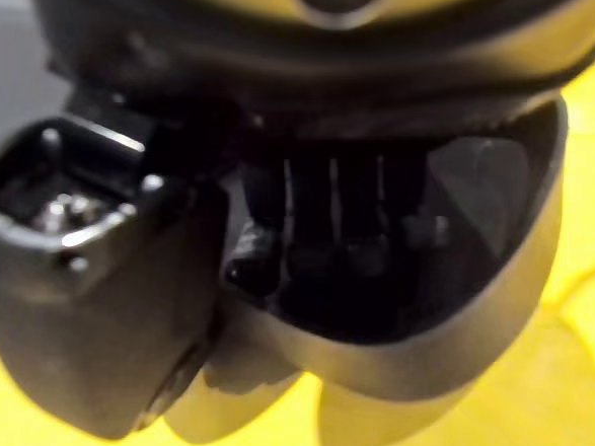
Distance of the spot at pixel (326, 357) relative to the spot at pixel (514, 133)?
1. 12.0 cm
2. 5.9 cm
1. 12.0 cm
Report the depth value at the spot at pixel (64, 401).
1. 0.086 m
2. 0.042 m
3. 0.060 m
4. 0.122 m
3. 0.060 m
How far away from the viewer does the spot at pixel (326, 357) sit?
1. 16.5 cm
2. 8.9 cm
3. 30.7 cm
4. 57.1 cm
2. 8.9 cm
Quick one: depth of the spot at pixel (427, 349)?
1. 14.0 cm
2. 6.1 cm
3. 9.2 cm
3. 9.2 cm
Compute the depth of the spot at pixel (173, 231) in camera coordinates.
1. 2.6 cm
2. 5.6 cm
2. 5.6 cm
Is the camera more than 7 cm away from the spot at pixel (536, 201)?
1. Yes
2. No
1. Yes
